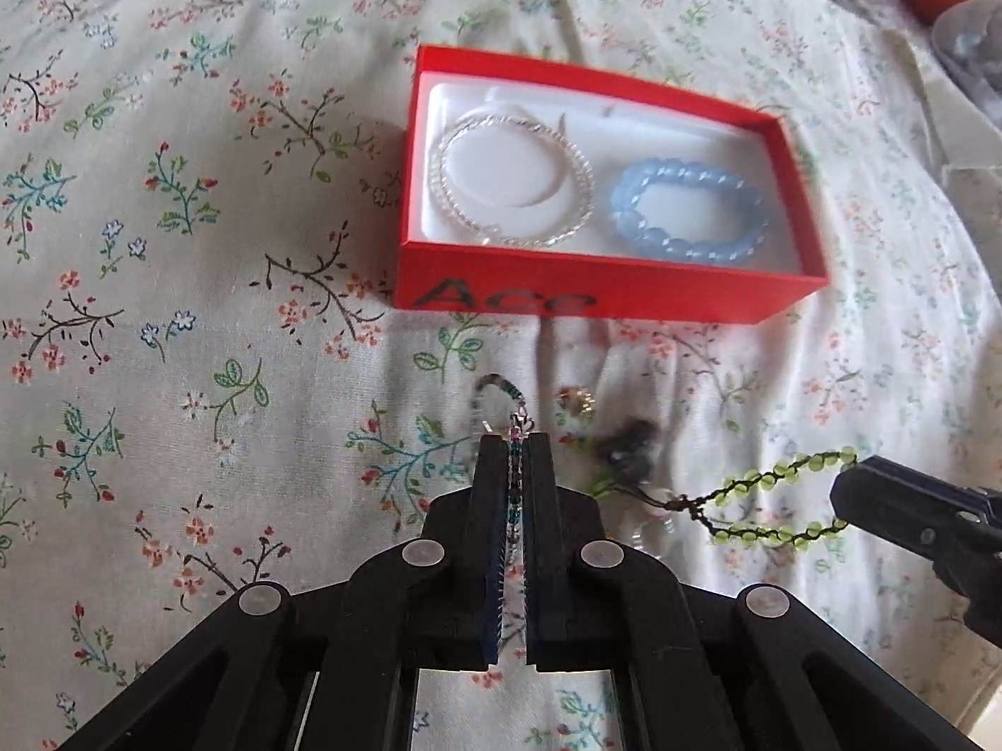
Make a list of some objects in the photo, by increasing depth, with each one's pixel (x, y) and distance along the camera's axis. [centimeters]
1. red box: [436, 271]; 17.5 cm
2. blue beaded bracelet: [650, 241]; 19.7 cm
3. small gold jewelry piece: [577, 401]; 21.3 cm

